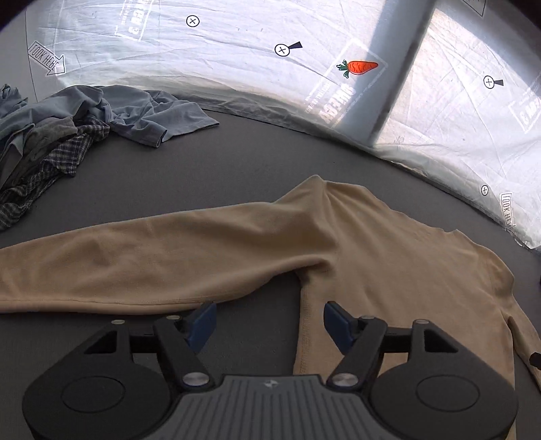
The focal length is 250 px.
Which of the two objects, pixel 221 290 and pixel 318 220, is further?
pixel 318 220

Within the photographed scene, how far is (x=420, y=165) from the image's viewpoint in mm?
461

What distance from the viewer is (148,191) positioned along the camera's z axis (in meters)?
0.281

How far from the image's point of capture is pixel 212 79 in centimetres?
43.6

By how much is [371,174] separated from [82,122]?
525mm

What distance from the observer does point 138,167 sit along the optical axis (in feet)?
0.997

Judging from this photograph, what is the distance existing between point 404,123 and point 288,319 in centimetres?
43.6

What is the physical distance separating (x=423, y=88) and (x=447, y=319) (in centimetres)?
39.8

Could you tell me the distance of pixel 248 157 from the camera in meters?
0.364

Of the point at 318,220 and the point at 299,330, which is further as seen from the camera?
the point at 318,220

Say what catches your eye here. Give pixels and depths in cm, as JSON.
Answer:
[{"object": "white printed sheet", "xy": [237, 60], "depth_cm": 39.5}, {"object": "dark grey counter", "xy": [237, 169], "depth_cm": 34.1}]

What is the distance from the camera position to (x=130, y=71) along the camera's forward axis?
415mm

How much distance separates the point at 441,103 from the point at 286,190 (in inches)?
14.42

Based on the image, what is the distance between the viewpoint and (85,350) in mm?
65

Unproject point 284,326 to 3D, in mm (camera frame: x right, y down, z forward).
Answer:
(13, 70, 213)

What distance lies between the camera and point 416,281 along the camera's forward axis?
0.892ft

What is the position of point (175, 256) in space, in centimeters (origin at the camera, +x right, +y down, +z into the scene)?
(-9.0, 0.9, 22.7)

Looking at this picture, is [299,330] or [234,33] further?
[234,33]
